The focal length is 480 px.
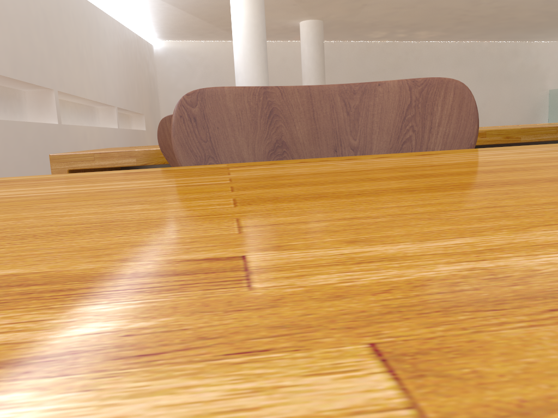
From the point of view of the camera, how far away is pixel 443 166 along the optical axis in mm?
298

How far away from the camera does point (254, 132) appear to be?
1.97 ft

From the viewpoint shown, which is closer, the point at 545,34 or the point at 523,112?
the point at 545,34

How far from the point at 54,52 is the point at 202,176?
4.03 m

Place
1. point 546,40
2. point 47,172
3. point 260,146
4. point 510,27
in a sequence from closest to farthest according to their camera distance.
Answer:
point 260,146
point 47,172
point 510,27
point 546,40

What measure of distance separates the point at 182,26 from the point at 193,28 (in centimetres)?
22

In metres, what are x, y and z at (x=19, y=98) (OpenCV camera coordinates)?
(-1.93, -0.83, 3.60)

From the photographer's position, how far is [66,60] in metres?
4.07

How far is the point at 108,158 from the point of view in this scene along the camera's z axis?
1427 mm

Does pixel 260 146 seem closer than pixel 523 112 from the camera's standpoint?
Yes

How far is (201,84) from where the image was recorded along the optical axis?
1020cm

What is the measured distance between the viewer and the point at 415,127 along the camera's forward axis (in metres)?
0.62

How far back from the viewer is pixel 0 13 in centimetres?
287

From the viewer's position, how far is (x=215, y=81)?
1023 centimetres

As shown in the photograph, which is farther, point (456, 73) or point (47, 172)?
point (456, 73)

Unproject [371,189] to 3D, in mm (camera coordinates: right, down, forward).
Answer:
(39, -8, 205)

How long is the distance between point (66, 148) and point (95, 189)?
3.99 metres

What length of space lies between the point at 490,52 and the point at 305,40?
4.79 meters

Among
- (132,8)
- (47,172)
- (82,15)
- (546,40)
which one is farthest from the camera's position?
(546,40)

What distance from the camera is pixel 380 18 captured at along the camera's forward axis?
8735 mm

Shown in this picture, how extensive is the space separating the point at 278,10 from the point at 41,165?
5.69 metres

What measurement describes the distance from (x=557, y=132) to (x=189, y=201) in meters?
1.69

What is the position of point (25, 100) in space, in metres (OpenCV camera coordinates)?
(-1.93, -0.83, 3.69)
